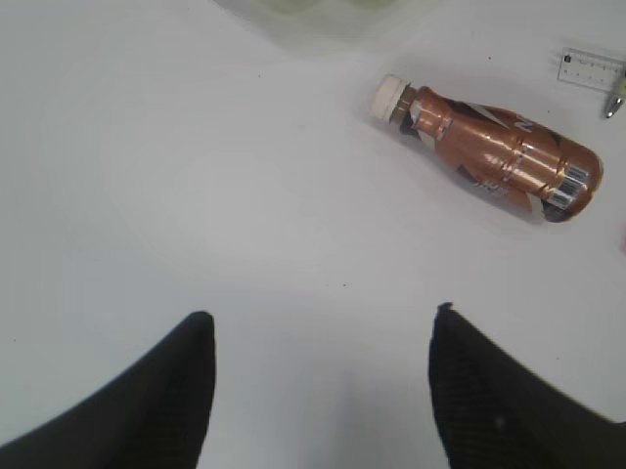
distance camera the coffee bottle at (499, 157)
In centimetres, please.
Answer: 33.2 centimetres
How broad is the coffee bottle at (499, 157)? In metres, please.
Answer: 0.053 metres
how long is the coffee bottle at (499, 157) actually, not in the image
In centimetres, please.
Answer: 16.4 centimetres
